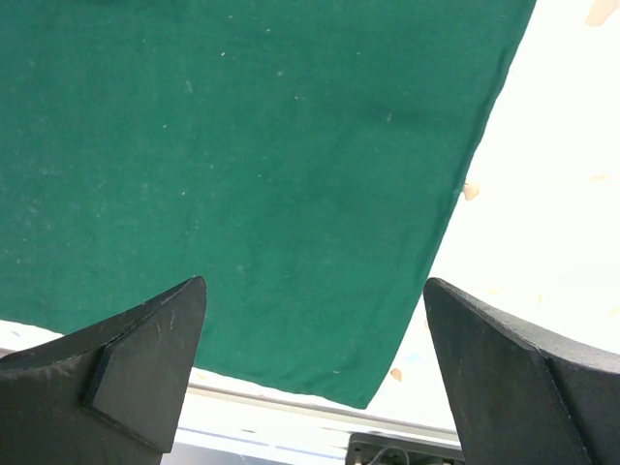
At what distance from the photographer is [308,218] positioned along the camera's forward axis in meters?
0.277

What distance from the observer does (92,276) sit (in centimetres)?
33.3

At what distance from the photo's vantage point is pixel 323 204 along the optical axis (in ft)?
0.886

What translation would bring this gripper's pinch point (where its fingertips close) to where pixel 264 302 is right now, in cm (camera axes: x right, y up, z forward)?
(-4.3, -3.6, 17.3)

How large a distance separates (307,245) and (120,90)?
0.165 m

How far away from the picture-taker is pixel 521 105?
0.225 m

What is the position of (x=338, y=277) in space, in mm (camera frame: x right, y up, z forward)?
(16, -30, 299)

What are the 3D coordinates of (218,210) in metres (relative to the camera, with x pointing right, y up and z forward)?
(-0.073, 0.021, 0.282)

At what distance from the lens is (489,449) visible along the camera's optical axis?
0.094 metres

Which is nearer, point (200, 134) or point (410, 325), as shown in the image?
point (200, 134)

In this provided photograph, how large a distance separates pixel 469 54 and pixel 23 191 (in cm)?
33.6

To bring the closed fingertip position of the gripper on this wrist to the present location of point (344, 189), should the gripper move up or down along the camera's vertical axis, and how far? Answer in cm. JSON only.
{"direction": "up", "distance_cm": 5.2}

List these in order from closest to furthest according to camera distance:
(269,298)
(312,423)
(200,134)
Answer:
(200,134)
(269,298)
(312,423)

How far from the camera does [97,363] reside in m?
0.077

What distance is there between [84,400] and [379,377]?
12.01 inches

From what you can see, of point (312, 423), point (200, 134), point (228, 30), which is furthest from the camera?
point (312, 423)

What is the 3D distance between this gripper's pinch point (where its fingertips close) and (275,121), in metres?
0.137

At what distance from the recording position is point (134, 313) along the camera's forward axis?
104 mm

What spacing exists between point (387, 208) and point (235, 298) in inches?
5.91

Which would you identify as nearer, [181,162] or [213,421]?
[181,162]

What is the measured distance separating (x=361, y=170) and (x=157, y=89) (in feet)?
0.470

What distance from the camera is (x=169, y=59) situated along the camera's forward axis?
9.28 inches

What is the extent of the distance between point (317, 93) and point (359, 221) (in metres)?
0.091

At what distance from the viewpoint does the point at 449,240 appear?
10.87 inches

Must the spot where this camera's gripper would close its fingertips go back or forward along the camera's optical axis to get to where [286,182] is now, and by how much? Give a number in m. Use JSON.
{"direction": "forward", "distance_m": 0.116}

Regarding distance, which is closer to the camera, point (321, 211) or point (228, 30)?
point (228, 30)

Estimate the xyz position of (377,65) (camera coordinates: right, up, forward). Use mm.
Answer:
(35, 102, 223)
